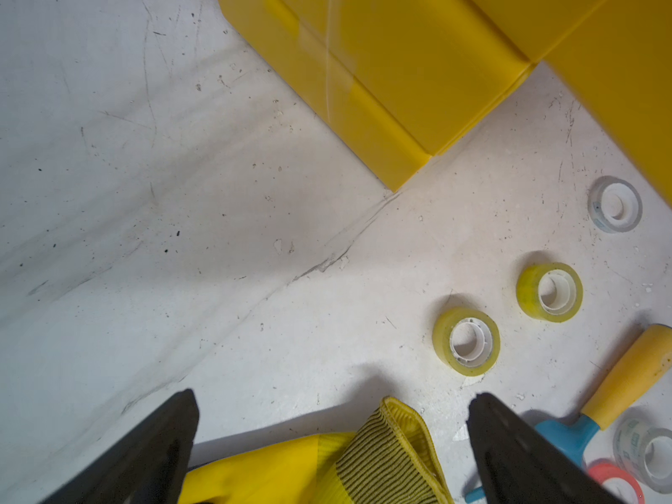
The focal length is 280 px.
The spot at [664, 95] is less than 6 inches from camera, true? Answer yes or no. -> yes
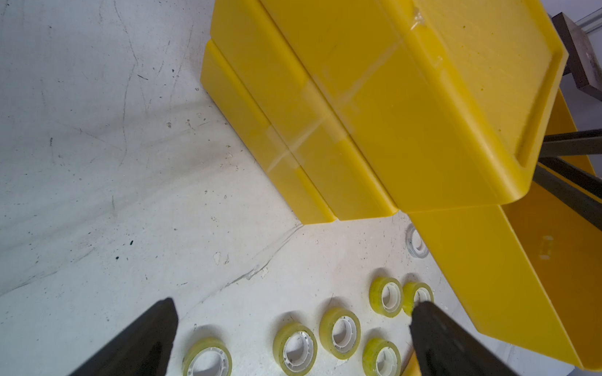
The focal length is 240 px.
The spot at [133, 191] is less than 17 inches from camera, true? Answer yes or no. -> yes
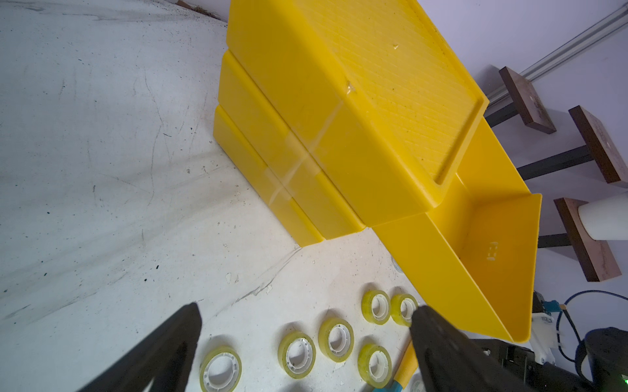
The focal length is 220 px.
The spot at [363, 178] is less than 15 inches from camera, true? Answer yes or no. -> yes
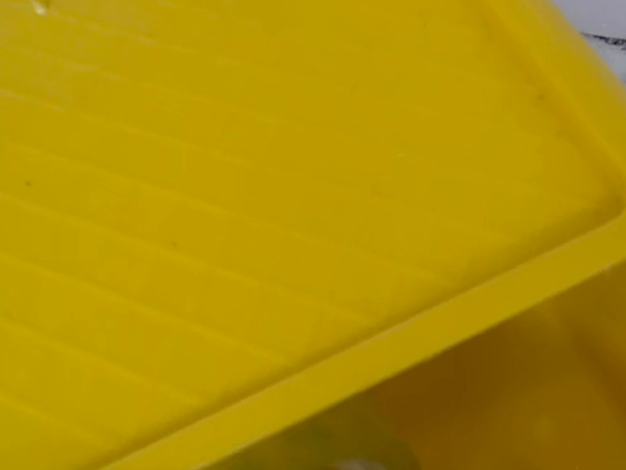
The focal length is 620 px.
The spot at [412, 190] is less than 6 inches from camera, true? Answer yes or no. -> yes
